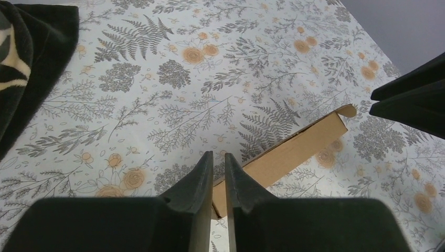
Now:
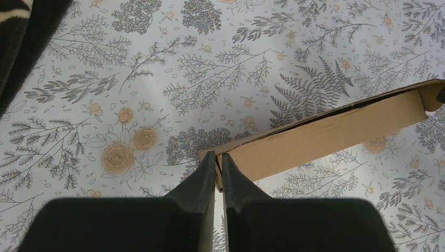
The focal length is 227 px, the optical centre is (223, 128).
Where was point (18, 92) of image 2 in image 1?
[9, 150]
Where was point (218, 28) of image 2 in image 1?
[188, 83]
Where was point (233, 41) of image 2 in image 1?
[202, 92]
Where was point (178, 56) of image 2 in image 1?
[158, 107]
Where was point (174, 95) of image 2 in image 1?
[157, 139]
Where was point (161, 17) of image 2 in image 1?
[141, 78]
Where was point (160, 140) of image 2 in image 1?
[148, 178]
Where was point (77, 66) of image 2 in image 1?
[68, 122]
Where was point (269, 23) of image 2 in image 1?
[228, 77]
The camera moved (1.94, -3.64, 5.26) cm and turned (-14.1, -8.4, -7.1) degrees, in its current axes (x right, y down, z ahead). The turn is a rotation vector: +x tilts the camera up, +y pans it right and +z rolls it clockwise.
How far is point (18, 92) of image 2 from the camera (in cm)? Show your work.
Same point in image 1: (9, 150)
Lens distortion: small
With the camera's turn undone = (9, 150) rotated by (14.1, 8.4, 7.1) degrees = (64, 72)
Parallax in x = 64 - 18 = 46 px
Pixels from centre = 64 - 223 = -159 px
Depth = (focal length × move right - pixels from centre × move ahead) / parallax = (227 × 1.94 - (-159) × 5.26) / 46 = (440.38 - (-836.34)) / 46 = 1276.72 / 46 = 27.8 cm
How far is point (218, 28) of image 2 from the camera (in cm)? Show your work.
Same point in image 1: (188, 83)
Lens distortion: small
With the camera's turn undone = (188, 83) rotated by (14.1, 8.4, 7.1) degrees = (230, 19)
Parallax in x = 230 - 218 = 12 px
Pixels from centre = 230 - 223 = 7 px
Depth = (focal length × move right - pixels from centre × move ahead) / parallax = (227 × 1.94 - 7 × 5.26) / 12 = (440.38 - 36.82) / 12 = 403.56 / 12 = 33.6 cm
